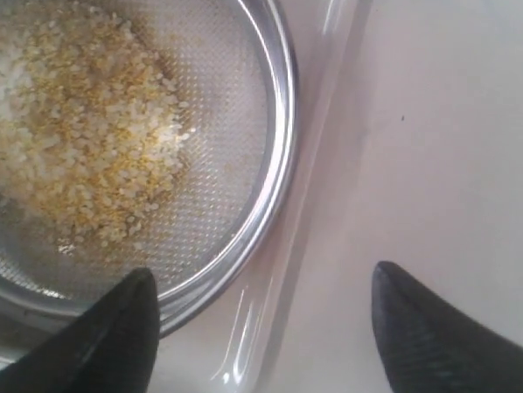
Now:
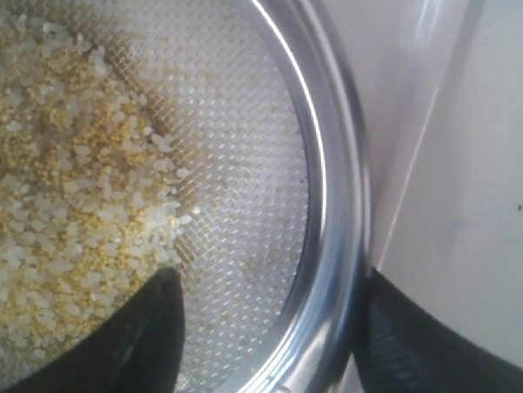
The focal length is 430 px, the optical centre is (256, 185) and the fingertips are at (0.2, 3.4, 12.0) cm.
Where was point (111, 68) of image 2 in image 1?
[135, 35]
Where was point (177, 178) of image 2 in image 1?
[179, 109]
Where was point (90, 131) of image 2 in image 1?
[122, 74]
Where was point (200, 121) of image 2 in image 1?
[195, 69]
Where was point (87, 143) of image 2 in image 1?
[120, 81]
